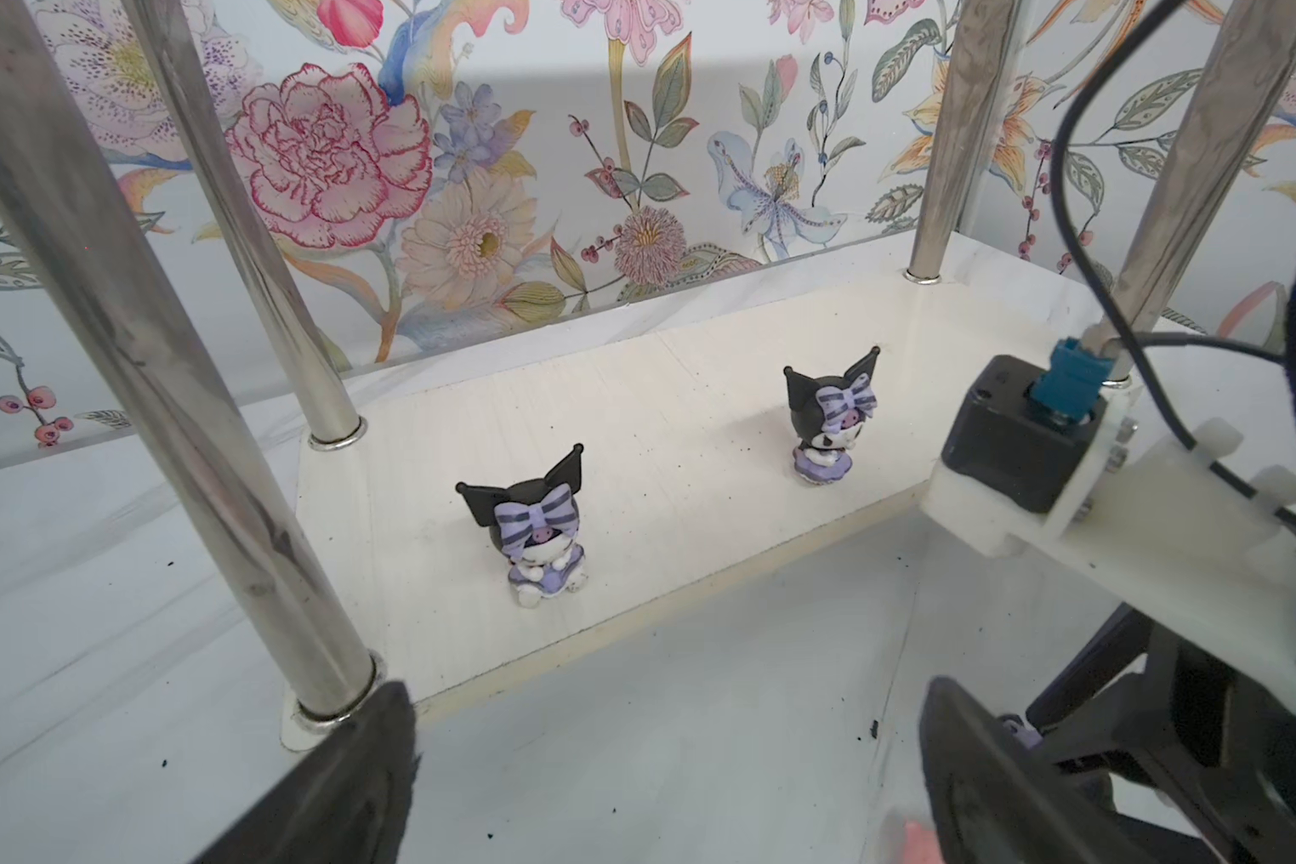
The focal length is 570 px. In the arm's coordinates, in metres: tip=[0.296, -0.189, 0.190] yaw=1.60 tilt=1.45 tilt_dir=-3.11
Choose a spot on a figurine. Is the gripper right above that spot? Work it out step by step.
Figurine: at (532, 517)
Spot straight below the gripper: below the image
Gap right in the image: about -0.050 m
Gap up in the image: about 0.109 m
Image right, in the arm's axes = (cos(yaw), sin(yaw)) = (cos(1.60), sin(1.60)) = (-0.029, 1.000)
Image up, in the arm's axes = (-sin(yaw), cos(yaw)) = (-1.000, -0.029)
Move = gap right * image right + gap up * image up = -0.050 * (-0.029, 1.000) + 0.109 * (-1.000, -0.029) = (-0.108, -0.053) m
Target = tip + move = (0.296, -0.189) + (-0.108, -0.053) = (0.188, -0.242) m
Length of the move = sqrt((-0.108)^2 + (-0.053)^2) = 0.120 m
Lined up (within 0.02 m)? 0.120 >= 0.02, so no
